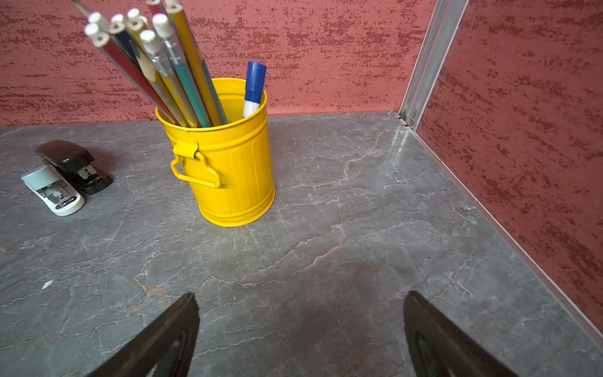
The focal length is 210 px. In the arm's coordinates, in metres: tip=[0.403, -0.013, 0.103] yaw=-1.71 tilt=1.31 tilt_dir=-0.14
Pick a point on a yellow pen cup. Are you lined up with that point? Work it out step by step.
Yellow pen cup: pixel (223, 155)
Going straight down, the gripper lands at: (299, 358)
Offset right in the picture ≈ -0.061 m
Offset up in the picture ≈ 0.104 m
Picture right, in the arm's axes = (cos(yaw), sin(yaw)) = (cos(-1.71), sin(-1.71)) = (-0.139, -0.990)
Picture up, in the arm's axes = (-sin(yaw), cos(yaw)) = (0.990, -0.139)
Move = offset right · picture right + offset up · picture up = -0.061 · (-0.139, -0.990) + 0.104 · (0.990, -0.139) = (0.111, 0.046) m
New position = tip + move = (0.403, -0.013) + (0.111, 0.046) = (0.514, 0.033) m
Length of the move = √(0.111² + 0.046²) = 0.120 m
Lined up (within 0.02 m)? 0.120 ≥ 0.02, so no
